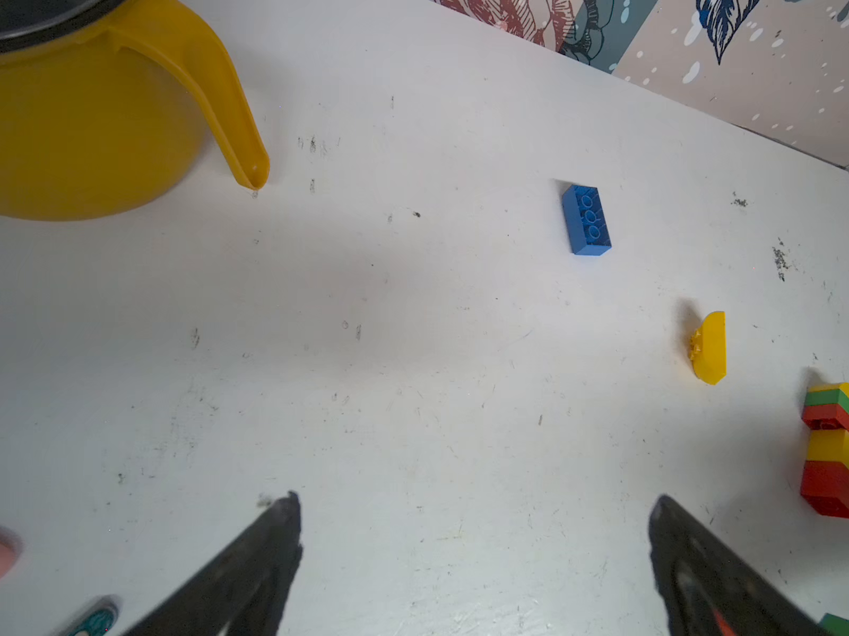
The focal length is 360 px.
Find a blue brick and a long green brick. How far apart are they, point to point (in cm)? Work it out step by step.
Blue brick: at (582, 208), depth: about 35.6 cm
Long green brick: at (833, 396), depth: about 39.6 cm
Difference across the image: about 34.5 cm
Depth difference = 39.6 - 35.6 = 4.0 cm
Straight-line distance = sqrt(difference across the image^2 + depth difference^2) = sqrt(34.5^2 + 4.0^2) = 34.7 cm
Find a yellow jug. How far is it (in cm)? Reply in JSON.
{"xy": [94, 85], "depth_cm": 15.8}
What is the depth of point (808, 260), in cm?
51.4
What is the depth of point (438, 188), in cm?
32.4
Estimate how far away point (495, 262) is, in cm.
32.3
